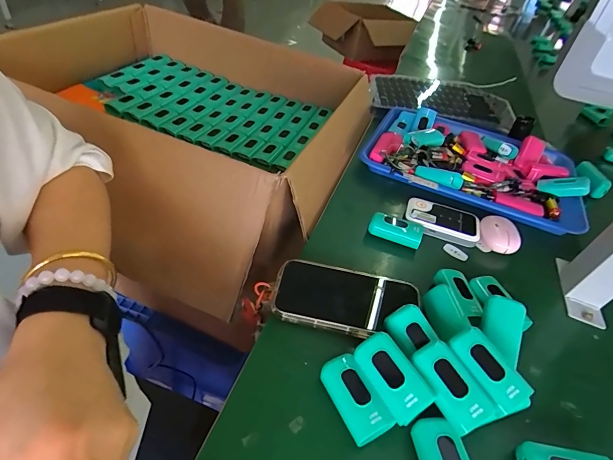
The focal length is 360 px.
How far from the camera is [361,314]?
0.41 m

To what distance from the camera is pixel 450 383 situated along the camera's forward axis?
11.13 inches

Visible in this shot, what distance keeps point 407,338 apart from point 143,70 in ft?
2.48

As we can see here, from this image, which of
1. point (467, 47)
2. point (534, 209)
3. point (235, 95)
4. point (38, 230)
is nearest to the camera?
point (38, 230)

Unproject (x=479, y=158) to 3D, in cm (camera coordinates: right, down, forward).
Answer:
(29.4, -12.2, 61.2)

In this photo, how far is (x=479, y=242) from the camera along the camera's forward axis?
1.538 feet

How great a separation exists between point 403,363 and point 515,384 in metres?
0.09

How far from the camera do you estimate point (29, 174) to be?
282 millimetres

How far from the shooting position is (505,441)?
0.979 feet

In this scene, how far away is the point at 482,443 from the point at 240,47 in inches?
31.01

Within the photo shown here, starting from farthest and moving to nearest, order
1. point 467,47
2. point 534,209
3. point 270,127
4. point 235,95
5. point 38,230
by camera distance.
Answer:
point 467,47 > point 235,95 > point 270,127 > point 534,209 > point 38,230

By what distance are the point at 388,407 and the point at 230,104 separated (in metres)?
0.63

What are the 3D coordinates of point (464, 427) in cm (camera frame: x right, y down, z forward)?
(12.0, 15.0, 27.4)

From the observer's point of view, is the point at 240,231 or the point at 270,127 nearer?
the point at 240,231

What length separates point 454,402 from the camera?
0.28m

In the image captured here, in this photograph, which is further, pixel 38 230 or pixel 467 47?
pixel 467 47

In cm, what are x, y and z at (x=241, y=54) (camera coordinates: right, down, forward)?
(-14.0, -37.8, 77.7)

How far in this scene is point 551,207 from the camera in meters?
0.54

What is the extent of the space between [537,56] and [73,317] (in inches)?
71.93

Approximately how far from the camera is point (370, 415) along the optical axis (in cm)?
27.9

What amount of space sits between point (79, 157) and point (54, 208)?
0.06m

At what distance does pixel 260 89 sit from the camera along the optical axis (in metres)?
0.82

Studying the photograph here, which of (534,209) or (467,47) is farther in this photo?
(467,47)
